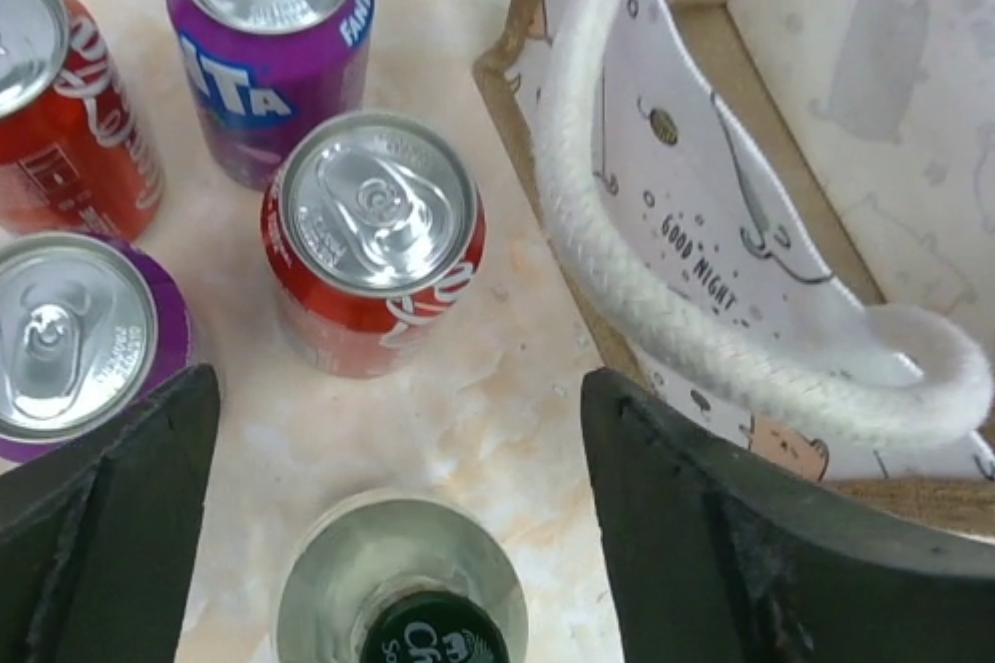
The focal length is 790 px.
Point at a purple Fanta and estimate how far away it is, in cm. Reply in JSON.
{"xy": [271, 5], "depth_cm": 22.8}
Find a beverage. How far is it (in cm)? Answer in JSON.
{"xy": [397, 647], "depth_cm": 13.3}
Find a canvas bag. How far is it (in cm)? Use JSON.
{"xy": [747, 65], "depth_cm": 36.8}
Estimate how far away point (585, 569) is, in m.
0.304
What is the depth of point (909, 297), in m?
0.329
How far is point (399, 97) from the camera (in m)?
0.351
